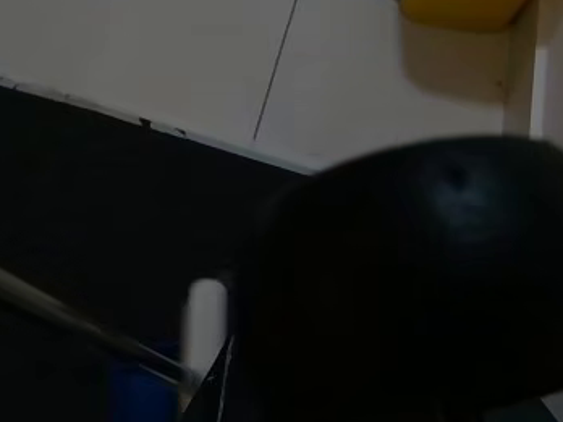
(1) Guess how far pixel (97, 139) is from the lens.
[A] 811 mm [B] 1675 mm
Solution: A
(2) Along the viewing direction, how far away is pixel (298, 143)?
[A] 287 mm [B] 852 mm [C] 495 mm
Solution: B
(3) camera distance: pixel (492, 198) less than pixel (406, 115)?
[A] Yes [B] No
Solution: A
